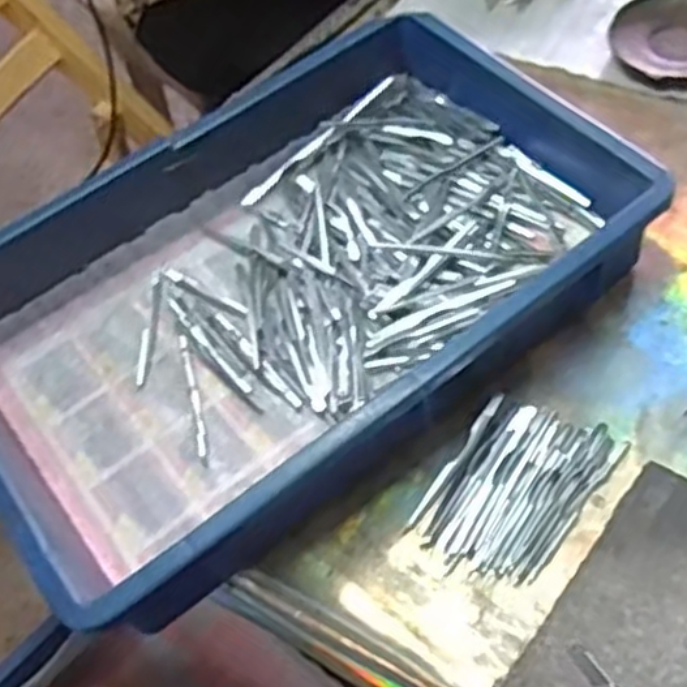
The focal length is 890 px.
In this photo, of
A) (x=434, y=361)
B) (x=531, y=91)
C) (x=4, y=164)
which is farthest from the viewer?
(x=4, y=164)

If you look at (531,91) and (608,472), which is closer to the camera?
(608,472)

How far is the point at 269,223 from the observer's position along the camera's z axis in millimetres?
691

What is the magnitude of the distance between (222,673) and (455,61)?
560 millimetres

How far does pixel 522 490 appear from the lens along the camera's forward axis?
0.519 meters

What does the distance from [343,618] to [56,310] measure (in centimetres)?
32.0

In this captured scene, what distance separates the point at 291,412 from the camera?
59.1 centimetres

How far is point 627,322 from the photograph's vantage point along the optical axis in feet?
1.905

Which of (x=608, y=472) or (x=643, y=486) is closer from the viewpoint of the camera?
(x=643, y=486)

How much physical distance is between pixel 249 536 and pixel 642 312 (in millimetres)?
297

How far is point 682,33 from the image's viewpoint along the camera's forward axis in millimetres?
734

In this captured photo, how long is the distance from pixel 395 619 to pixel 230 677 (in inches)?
14.00

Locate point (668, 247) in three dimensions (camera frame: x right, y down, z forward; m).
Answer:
(0.233, -0.070, 0.611)

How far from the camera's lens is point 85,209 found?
65.8 cm

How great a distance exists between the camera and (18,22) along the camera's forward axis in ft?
3.629

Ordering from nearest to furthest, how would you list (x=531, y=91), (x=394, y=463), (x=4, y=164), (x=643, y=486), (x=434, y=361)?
(x=643, y=486), (x=434, y=361), (x=394, y=463), (x=531, y=91), (x=4, y=164)

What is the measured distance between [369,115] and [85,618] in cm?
44.0

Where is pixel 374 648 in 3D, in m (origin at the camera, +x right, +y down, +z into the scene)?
(0.018, 0.172, 0.494)

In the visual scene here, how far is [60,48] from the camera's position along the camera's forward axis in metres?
1.139

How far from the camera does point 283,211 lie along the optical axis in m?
0.692

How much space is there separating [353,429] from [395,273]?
0.165 m

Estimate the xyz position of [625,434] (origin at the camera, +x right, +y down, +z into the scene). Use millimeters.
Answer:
(175, 57, 528)

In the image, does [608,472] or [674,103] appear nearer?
[608,472]
